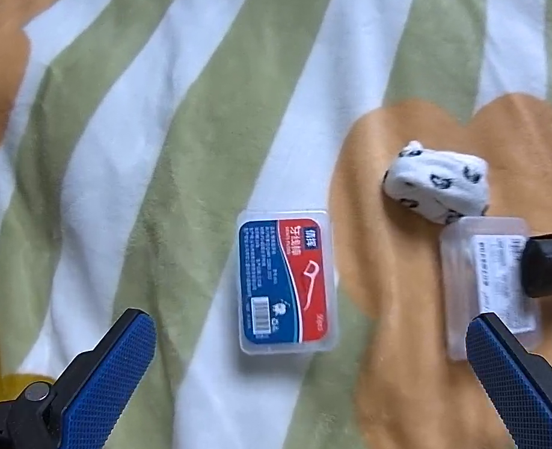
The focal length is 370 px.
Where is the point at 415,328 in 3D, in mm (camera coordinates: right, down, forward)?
(82, 63, 204)

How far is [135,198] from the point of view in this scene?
23.4cm

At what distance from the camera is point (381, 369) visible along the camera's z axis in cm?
19.9

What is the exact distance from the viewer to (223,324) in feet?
0.688

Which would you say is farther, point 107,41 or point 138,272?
point 107,41

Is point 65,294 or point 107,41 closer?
point 65,294

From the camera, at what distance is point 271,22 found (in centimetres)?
26.9

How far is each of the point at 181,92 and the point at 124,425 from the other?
0.751 ft

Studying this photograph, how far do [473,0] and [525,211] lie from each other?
7.89 inches

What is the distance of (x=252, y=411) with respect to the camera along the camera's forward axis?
197 mm

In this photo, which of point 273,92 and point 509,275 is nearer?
point 509,275

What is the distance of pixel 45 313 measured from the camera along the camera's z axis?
0.240 metres

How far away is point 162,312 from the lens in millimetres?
208

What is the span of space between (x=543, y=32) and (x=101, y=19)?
419 mm

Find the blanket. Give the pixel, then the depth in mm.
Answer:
(204, 82), 256 mm

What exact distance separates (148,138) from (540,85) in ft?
1.046

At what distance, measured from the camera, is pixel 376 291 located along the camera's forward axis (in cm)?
21.2

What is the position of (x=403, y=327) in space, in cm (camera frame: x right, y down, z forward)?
(7.3, 6.1, 20.3)
